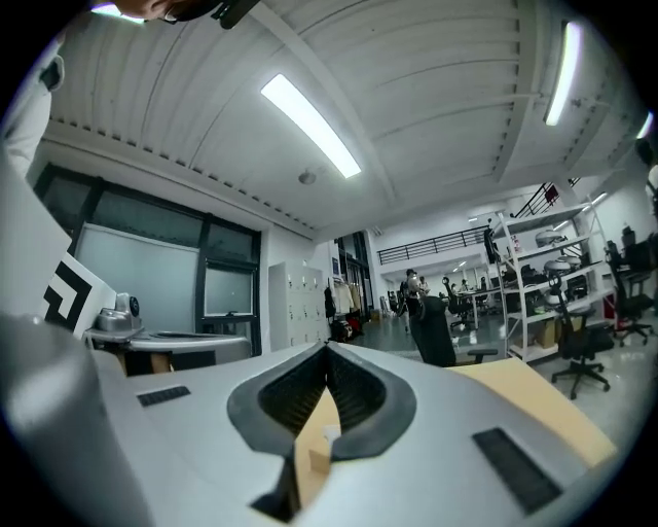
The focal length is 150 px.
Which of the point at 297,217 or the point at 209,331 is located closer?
the point at 209,331

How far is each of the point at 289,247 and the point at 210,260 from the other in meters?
1.327

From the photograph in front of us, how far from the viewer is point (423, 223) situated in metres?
4.268

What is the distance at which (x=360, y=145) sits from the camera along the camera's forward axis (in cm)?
143.5

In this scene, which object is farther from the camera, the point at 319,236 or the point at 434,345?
the point at 319,236

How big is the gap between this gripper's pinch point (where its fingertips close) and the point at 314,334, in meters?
2.343

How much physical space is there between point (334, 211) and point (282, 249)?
1.152 m

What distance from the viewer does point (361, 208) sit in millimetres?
2663

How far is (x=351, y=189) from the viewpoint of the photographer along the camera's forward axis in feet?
7.122

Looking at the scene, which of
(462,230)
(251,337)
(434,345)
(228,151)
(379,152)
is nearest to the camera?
(434,345)

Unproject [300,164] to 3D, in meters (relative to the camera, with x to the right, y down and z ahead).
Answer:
(-0.320, -1.217, 1.652)

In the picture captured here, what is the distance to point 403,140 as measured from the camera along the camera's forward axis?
1347mm

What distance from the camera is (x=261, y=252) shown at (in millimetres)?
2447

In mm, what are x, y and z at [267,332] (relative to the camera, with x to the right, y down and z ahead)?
(-861, 965, 2067)

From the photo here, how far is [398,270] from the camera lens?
456.4 centimetres

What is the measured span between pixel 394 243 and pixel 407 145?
143.02 inches

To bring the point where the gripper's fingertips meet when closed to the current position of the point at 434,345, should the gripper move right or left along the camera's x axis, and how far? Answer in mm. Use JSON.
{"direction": "right", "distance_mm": 754}

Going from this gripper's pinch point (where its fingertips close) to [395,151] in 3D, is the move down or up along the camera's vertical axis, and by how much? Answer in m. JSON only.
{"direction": "up", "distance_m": 1.401}

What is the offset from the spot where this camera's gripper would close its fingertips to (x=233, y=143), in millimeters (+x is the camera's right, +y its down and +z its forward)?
(-968, -1330, 1122)

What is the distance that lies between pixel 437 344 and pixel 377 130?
1995 mm

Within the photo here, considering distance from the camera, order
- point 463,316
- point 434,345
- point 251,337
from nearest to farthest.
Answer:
point 434,345
point 251,337
point 463,316

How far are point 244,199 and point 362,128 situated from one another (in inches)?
70.67

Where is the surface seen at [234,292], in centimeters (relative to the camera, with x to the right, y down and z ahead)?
(-138.0, 39.9, 210.7)

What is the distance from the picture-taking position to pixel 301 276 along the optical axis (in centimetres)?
227.0

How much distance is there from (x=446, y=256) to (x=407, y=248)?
46.45 inches

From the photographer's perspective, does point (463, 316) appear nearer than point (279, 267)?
No

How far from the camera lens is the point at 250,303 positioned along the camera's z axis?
227.6 cm
